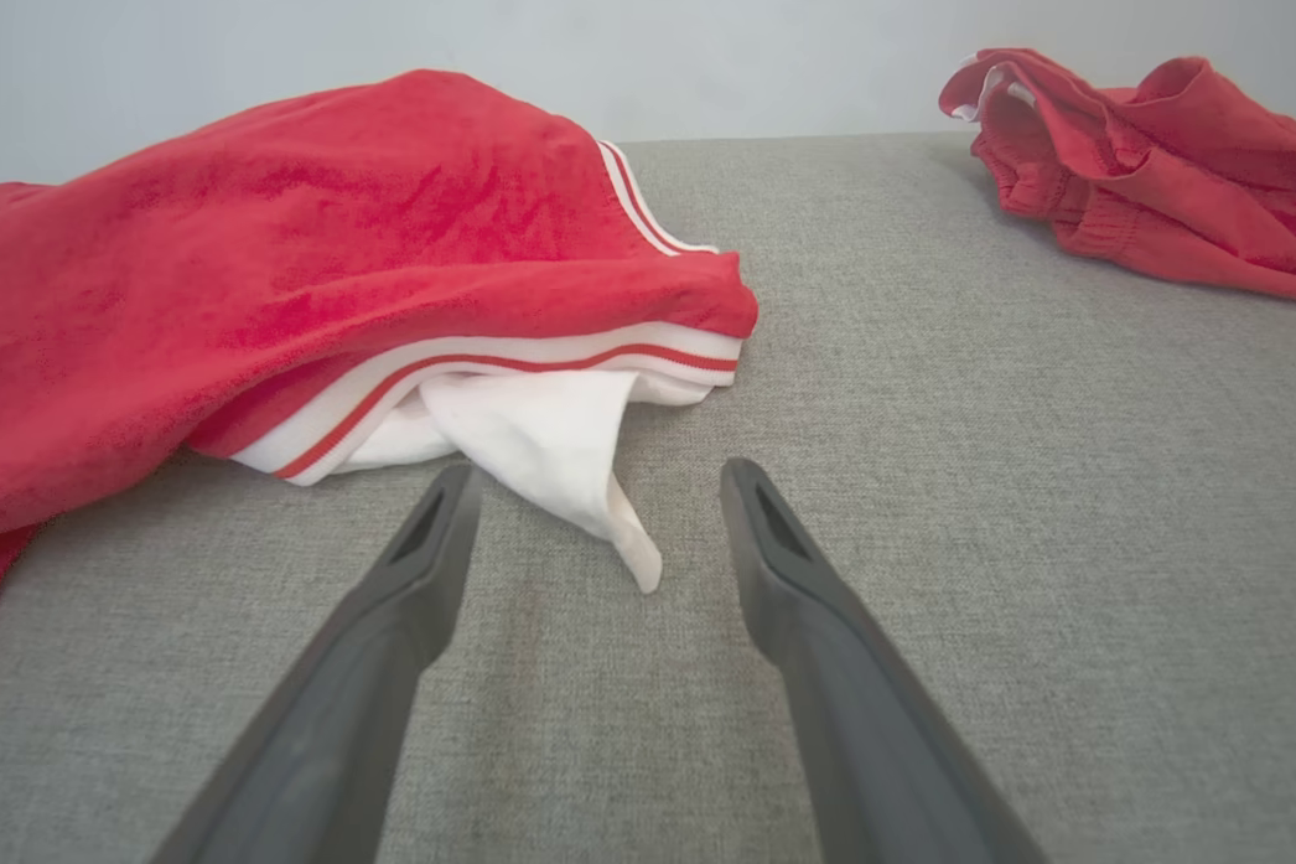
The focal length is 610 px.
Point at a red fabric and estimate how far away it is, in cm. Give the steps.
Position in the image: (1185, 186)
Edge pixels: (1165, 278), (1199, 58)
Size in pixels = sqrt((1199 - 1165)^2 + (278 - 58)^2) = 223 px
Real size: about 7.3 cm
Depth = focal length * real size / size in pixels = 610 * 7.3 / 223 = 20.0 cm
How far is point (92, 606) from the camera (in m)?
0.148
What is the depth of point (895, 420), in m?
0.177
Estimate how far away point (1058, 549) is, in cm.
14.7
